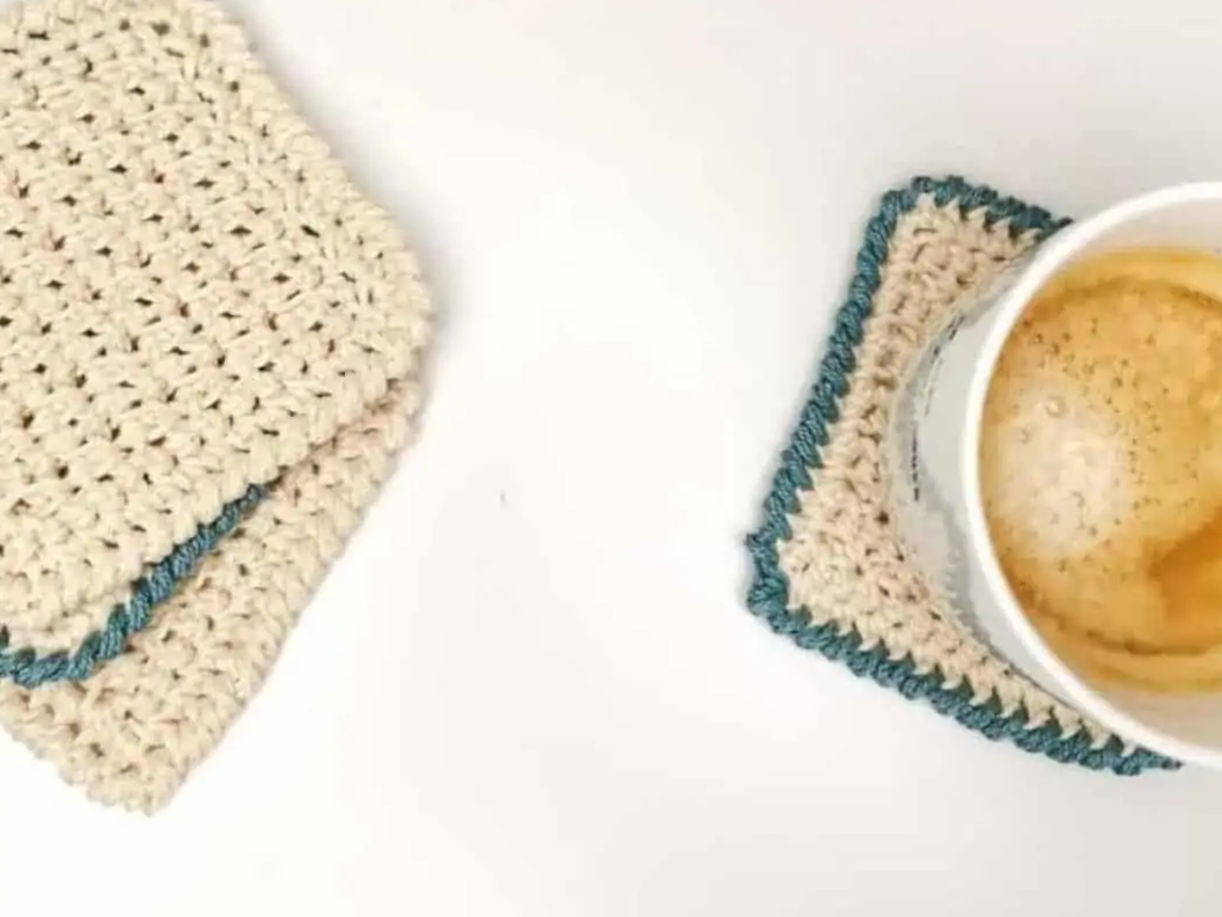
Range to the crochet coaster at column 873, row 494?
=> 59.9 cm
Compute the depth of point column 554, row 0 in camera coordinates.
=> 62.6 cm
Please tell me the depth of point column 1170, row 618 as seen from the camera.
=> 56.7 cm
